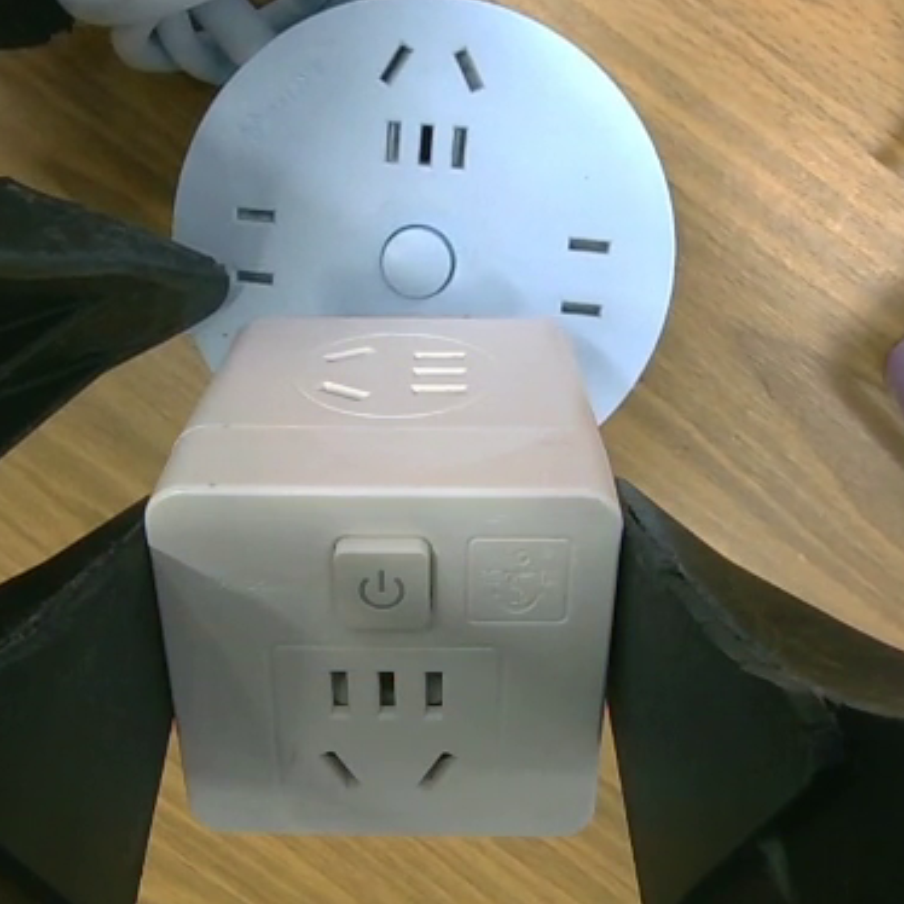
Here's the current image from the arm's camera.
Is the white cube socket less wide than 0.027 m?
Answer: no
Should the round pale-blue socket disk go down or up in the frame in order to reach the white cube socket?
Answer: down
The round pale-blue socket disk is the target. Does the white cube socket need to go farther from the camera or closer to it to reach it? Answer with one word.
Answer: farther
